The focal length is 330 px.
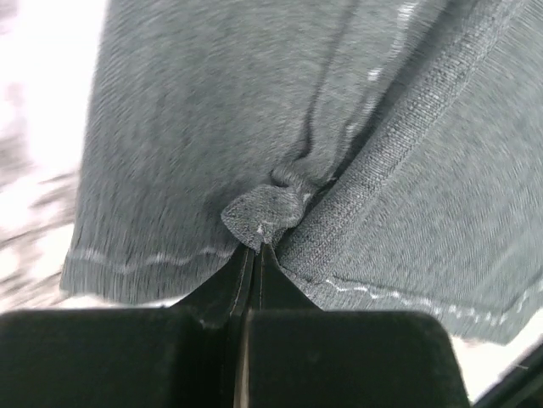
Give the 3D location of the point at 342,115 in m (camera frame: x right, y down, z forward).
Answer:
(0.029, -0.039, 0.138)

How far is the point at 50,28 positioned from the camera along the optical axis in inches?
4.07

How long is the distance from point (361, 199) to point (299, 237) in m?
0.03

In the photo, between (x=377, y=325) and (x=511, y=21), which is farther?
(x=511, y=21)

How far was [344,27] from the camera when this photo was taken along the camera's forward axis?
0.12 metres

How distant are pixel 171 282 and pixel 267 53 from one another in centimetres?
10.9

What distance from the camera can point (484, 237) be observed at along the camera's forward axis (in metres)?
0.18

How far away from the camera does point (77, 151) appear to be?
0.401 ft

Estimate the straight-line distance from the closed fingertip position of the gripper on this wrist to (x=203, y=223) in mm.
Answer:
28

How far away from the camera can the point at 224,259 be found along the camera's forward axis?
159mm

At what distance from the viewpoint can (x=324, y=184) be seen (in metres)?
0.15

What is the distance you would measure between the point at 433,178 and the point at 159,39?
131 mm

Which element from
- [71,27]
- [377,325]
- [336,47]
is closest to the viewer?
[377,325]

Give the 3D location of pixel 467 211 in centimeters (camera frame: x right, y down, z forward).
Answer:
(10.0, 0.2, 17.1)

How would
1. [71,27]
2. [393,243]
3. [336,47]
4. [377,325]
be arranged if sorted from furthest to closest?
1. [393,243]
2. [336,47]
3. [71,27]
4. [377,325]

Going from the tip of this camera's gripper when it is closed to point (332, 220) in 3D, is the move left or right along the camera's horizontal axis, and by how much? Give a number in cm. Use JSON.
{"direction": "right", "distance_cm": 3.3}

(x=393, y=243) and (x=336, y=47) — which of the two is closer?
(x=336, y=47)

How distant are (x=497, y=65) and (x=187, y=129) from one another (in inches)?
5.16

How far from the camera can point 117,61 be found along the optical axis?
0.365ft

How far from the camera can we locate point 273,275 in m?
0.10

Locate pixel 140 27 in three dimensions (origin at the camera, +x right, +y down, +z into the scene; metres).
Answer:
(-0.044, -0.059, 0.108)

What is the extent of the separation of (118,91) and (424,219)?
0.15 meters

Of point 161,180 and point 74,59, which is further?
point 161,180

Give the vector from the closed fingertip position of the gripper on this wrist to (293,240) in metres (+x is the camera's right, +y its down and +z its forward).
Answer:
(0.016, -0.003, 0.010)

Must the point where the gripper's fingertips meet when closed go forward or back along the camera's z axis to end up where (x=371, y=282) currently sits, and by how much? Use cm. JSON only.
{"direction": "forward", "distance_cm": 3.0}

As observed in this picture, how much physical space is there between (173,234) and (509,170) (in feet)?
0.54

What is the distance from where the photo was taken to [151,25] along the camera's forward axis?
4.29 inches
